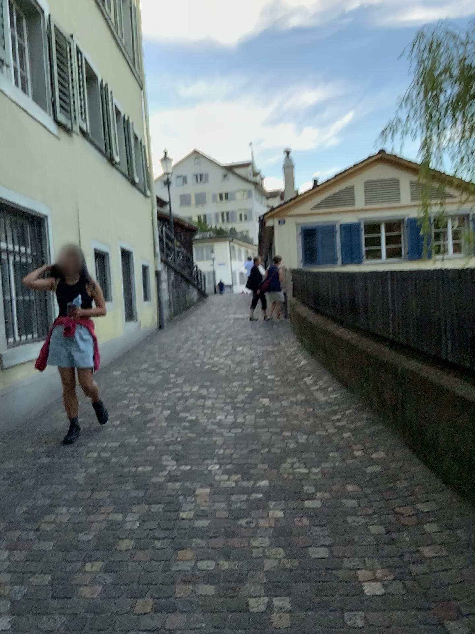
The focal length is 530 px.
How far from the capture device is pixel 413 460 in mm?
3752

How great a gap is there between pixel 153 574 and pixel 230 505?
0.80 meters

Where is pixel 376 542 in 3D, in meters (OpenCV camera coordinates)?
(0.73, 1.21, 2.77)

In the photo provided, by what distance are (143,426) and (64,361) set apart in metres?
0.98

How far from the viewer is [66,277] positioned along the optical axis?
4.55 metres

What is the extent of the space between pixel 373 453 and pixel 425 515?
972mm

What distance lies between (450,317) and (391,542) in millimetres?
1387

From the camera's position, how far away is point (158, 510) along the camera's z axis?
3182 mm

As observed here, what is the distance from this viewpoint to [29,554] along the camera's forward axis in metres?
2.72

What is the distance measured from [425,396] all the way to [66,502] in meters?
2.38

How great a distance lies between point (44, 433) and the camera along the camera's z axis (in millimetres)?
4629

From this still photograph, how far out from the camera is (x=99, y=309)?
182 inches

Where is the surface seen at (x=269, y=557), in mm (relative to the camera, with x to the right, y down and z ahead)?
(167, 1237, 2662)

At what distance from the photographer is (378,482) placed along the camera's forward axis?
11.4ft

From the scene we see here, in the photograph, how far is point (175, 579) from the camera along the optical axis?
2482 mm

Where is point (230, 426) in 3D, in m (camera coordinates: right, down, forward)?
(-0.06, 1.06, 4.85)

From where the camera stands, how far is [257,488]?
3480 mm
